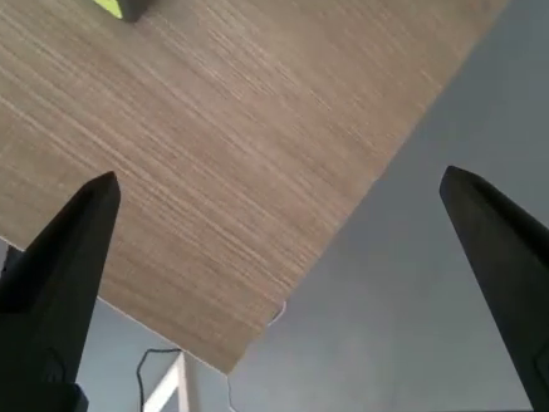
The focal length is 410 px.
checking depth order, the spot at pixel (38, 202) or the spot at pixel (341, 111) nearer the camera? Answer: the spot at pixel (38, 202)
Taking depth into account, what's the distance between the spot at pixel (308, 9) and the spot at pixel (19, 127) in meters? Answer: 0.164 m
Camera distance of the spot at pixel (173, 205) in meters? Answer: 0.220 m
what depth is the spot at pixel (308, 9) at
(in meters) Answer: 0.227 m
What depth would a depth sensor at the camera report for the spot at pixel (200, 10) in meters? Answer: 0.210 m
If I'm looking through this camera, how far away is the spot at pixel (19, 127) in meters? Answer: 0.193 m
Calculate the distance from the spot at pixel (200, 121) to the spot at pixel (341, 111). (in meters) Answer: 0.084 m
